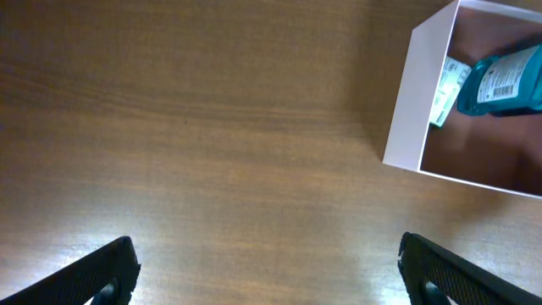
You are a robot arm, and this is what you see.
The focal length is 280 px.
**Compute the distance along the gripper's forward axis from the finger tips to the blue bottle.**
0.240 m.

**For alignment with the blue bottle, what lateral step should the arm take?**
Right by 0.262 m.

